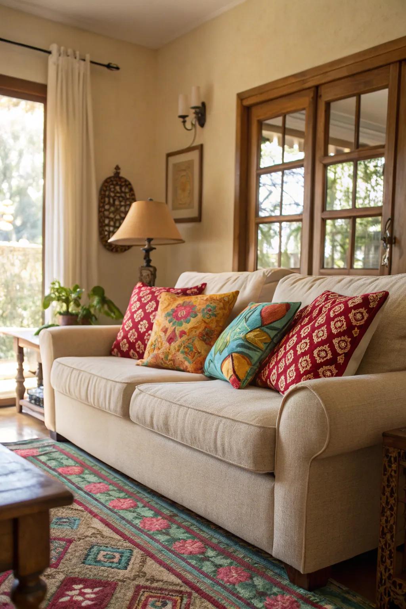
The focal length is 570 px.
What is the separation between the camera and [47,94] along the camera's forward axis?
13.2 ft

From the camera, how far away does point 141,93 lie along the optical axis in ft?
15.0

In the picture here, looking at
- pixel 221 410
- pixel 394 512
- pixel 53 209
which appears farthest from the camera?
pixel 53 209

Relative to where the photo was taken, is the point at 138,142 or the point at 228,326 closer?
the point at 228,326

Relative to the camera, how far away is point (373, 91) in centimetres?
302

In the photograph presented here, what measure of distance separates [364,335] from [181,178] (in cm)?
280

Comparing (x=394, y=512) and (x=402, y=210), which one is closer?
(x=394, y=512)

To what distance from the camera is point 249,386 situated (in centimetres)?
227

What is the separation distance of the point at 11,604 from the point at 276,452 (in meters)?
0.84

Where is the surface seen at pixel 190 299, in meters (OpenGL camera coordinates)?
(-0.06, 0.02, -2.76)

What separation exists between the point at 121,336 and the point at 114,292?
147 centimetres

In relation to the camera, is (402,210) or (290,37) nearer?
(402,210)

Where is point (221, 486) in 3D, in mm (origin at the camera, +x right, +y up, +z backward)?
(60, -607, -1896)

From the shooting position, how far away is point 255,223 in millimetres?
3812

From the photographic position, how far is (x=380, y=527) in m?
1.59

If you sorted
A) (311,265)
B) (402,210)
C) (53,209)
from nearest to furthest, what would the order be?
(402,210), (311,265), (53,209)

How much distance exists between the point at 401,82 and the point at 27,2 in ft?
8.47

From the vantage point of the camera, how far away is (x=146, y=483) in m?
2.31

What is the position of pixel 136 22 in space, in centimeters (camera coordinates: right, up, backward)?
(-48, 205, -413)

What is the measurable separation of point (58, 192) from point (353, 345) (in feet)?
9.31

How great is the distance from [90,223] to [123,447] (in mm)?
2222

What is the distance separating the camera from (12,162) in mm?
4051

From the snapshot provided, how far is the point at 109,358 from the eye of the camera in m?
2.99
